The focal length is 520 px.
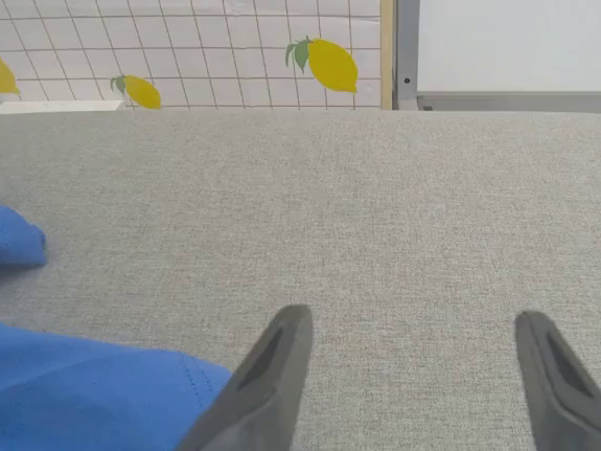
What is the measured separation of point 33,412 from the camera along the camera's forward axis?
0.188 metres

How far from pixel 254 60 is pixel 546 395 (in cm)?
90.3

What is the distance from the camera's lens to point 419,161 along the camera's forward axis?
0.355m

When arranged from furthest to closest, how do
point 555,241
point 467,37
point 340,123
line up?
point 467,37
point 340,123
point 555,241

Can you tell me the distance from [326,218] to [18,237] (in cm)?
15.8

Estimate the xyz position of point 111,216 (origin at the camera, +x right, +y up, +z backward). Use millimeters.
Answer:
(-108, 4, -328)

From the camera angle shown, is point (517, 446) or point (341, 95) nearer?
point (517, 446)

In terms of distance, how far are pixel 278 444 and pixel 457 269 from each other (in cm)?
20.2

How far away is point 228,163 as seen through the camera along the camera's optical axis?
1.213 ft

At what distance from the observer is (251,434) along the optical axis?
0.074 m

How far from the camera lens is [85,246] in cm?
30.7

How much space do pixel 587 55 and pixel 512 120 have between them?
777mm

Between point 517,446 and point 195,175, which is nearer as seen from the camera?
point 517,446

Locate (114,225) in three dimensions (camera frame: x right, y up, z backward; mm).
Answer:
(-104, -1, -321)

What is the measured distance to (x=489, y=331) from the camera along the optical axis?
8.97 inches

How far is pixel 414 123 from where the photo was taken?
40.7 centimetres

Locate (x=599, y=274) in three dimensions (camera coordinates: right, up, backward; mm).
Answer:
(158, -25, -250)

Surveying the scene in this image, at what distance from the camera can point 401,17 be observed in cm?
97.8

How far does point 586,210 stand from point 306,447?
220 mm

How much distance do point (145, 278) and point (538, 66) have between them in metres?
1.010

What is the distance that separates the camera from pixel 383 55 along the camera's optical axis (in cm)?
88.0

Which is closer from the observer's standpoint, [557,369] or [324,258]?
[557,369]

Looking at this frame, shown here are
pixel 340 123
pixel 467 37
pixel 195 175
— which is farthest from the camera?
pixel 467 37
